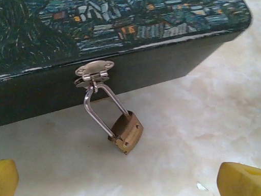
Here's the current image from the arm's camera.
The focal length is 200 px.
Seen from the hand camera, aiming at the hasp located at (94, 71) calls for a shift up.
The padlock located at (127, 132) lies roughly 0.069 m from the fingertips.
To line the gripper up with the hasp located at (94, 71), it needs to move 0.014 m to the left.
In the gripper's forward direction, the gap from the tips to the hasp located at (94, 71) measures 0.043 m.
